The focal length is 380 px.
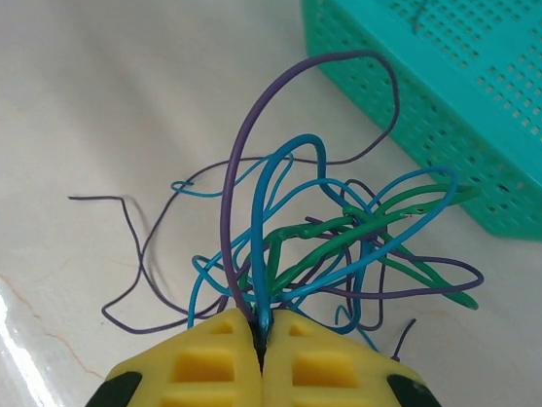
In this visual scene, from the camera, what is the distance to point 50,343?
8.31 inches

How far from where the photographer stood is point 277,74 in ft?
0.928

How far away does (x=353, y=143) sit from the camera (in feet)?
0.887

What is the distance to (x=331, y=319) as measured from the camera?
231 millimetres

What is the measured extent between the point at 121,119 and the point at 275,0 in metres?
0.159

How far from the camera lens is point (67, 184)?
0.790 feet

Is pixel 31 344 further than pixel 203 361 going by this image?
Yes

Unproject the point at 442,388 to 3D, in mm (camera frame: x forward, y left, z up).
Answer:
(225, -99, -107)

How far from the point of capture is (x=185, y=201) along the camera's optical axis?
0.804 feet

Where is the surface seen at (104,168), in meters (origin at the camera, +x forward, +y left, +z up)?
(0.247, 0.109, 0.023)

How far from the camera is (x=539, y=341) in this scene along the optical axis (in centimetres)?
23.9

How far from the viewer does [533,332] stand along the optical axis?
240 millimetres

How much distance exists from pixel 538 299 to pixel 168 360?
0.262 m

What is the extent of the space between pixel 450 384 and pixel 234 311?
19.3 centimetres

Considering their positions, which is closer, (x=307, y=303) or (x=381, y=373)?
(x=381, y=373)

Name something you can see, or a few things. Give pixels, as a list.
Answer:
- cables (338, 242)
- teal basket (464, 77)

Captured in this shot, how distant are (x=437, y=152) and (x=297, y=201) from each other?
0.293ft

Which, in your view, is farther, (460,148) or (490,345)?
(490,345)
